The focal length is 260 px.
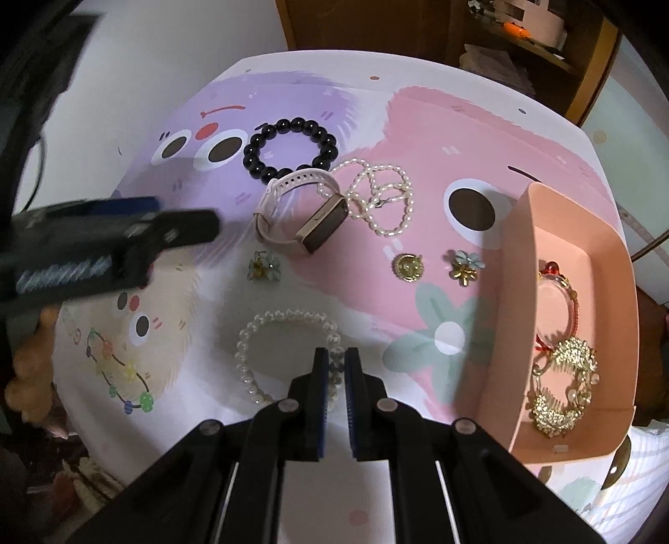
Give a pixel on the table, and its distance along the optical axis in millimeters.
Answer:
(293, 502), 121 millimeters

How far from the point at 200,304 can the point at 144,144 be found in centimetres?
32.7

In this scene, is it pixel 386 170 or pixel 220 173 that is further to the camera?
pixel 220 173

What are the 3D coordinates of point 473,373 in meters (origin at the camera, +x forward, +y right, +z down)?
(0.138, 0.087, 0.054)

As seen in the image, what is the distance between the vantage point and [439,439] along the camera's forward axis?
0.065 m

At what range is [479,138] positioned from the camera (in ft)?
0.659

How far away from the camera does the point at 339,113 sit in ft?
0.739

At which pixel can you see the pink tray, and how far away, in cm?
[523, 251], 12.6 cm

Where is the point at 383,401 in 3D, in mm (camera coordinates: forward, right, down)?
(81, 16, 39)

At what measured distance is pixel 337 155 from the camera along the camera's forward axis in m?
0.198

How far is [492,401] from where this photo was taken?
11.6 cm

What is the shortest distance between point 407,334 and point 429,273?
44mm

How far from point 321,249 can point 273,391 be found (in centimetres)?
10.0

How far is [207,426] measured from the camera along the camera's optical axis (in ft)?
0.213

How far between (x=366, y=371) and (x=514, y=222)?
14.4 centimetres

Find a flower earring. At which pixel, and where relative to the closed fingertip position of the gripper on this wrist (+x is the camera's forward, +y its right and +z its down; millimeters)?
(262, 264), offset (30, -48, -52)

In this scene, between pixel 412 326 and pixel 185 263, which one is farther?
pixel 185 263

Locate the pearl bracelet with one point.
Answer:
[284,318]

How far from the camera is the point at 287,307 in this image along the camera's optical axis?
6.44 inches

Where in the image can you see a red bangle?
(560,310)

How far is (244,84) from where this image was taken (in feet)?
0.922

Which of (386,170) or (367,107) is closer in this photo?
(386,170)
